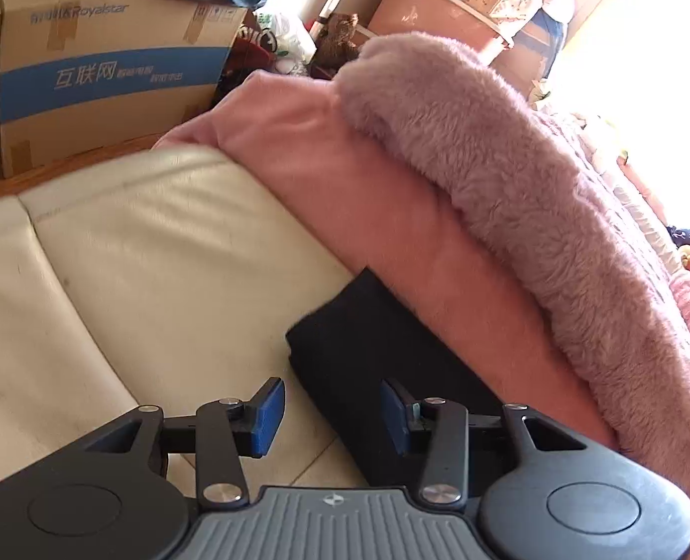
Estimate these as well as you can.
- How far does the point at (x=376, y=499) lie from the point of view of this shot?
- In this image, the depth of the point at (x=376, y=499) is roughly 2.3 inches.
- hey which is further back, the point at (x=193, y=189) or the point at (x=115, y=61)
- In this photo, of the point at (x=193, y=189) and the point at (x=115, y=61), the more distant one is the point at (x=115, y=61).
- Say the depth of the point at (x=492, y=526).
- The depth at the point at (x=492, y=526) is 1.9 inches.
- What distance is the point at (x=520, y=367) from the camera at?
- Along the camera's viewing axis, the point at (x=520, y=367) is 9.7 inches out.
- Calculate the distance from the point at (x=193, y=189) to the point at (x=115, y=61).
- The point at (x=193, y=189) and the point at (x=115, y=61) are 26.3 inches apart.
